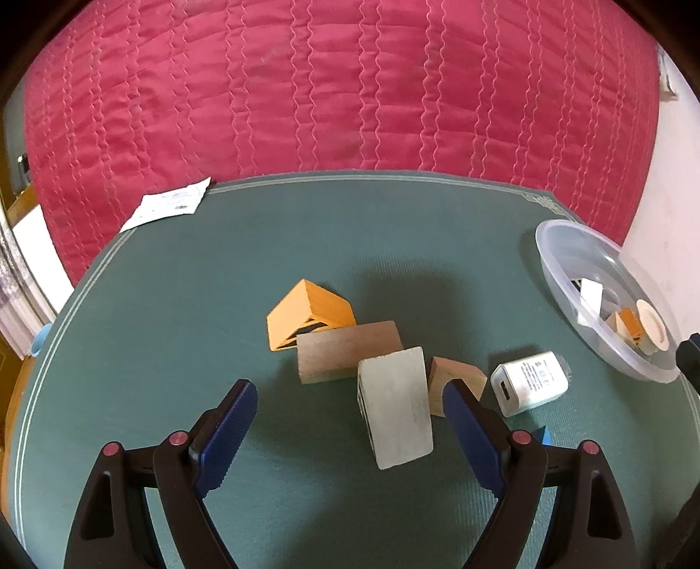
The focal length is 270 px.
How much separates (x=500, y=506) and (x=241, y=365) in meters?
0.152

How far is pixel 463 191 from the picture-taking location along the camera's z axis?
346 mm

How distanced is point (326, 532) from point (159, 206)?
1.468ft

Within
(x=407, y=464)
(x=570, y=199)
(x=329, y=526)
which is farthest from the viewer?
(x=570, y=199)

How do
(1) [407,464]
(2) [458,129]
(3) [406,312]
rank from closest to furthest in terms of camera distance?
(1) [407,464] → (3) [406,312] → (2) [458,129]

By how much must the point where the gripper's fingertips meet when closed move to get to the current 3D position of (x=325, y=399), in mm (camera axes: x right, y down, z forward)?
(-14, 16, 11)

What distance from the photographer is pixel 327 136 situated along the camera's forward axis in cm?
35.4

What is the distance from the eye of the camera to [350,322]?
0.564 ft

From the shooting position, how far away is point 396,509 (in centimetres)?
10.0

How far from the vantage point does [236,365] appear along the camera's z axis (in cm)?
15.5

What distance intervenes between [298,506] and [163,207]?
414mm

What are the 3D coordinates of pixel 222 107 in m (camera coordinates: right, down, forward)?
(-0.198, -0.306, 0.294)

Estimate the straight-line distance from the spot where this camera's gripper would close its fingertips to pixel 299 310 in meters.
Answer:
0.050

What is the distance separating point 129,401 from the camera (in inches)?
5.06

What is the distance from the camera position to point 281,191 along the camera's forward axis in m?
0.329

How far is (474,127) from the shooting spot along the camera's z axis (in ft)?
1.141

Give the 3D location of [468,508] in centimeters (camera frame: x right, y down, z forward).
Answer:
(5.8, 9.9, 9.6)

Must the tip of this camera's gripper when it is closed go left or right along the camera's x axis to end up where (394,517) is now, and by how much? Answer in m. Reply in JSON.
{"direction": "right", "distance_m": 0.020}

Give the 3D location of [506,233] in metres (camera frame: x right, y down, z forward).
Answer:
(0.179, -0.085, 0.267)

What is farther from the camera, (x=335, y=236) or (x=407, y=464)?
(x=335, y=236)

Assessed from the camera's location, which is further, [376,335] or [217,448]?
[376,335]

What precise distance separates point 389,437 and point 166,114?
0.517 m

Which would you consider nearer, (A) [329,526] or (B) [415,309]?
(A) [329,526]

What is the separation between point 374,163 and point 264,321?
336 millimetres

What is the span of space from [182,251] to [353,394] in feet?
0.762

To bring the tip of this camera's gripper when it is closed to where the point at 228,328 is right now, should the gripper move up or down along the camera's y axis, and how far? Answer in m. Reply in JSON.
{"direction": "up", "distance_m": 0.020}

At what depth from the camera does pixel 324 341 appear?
0.489 ft
